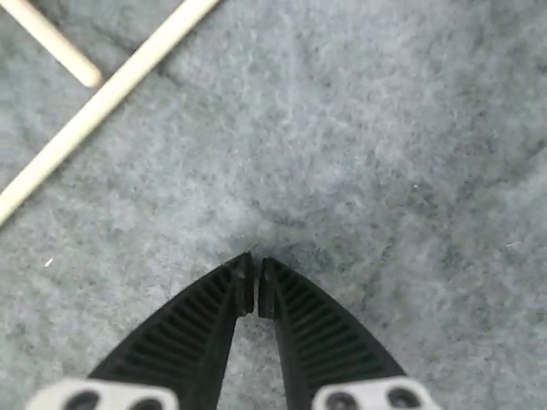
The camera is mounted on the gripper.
**Find the depth of the point at [424, 137].**
0.118m

**Would you say the point at [349, 181] lies more than 0.08m from where the camera is?**
Yes

**At what distance from the camera does the point at [395, 211] appear?**
0.121m

**Please compute the straight-line distance between the point at [424, 137] and the point at [395, 211].**
0.024m

**Is the point at [168, 203] less than 0.05m out from the lens?**
No

